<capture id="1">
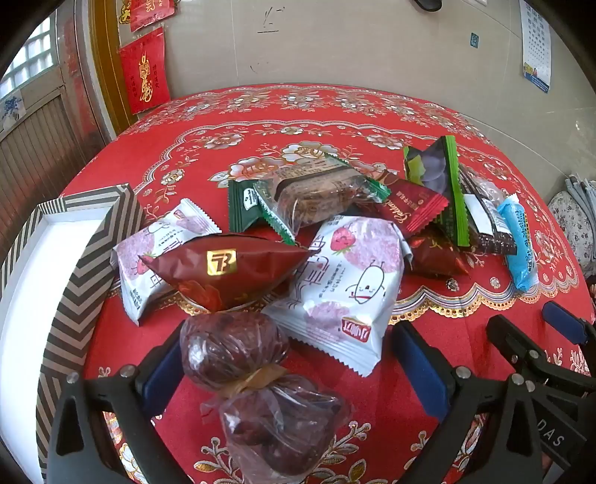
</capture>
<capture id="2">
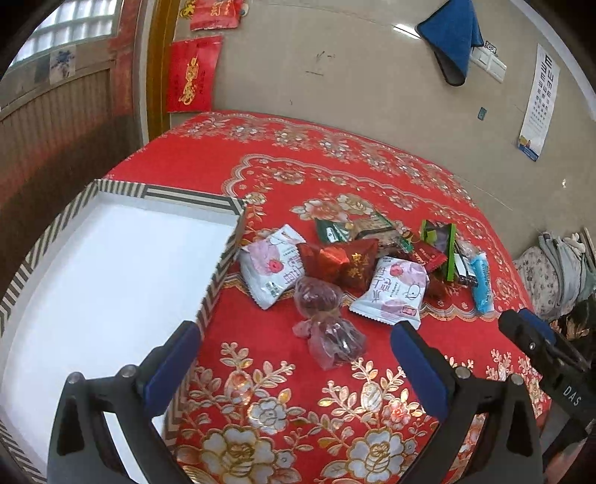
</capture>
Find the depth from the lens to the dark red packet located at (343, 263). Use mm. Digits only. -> 186
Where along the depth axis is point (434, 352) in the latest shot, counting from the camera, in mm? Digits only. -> 75
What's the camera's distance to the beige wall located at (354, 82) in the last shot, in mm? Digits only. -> 498
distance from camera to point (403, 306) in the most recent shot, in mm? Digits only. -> 174
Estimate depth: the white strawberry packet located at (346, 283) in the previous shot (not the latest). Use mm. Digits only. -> 93
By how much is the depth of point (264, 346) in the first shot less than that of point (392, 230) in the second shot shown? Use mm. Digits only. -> 160
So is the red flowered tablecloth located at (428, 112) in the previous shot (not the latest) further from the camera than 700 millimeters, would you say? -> no
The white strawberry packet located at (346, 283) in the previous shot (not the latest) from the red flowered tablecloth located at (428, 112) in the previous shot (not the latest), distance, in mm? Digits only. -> 524
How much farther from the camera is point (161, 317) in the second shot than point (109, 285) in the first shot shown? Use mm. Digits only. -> 35
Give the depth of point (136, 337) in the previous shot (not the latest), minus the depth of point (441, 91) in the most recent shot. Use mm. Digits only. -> -345
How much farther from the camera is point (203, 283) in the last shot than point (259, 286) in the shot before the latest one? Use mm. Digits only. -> 96
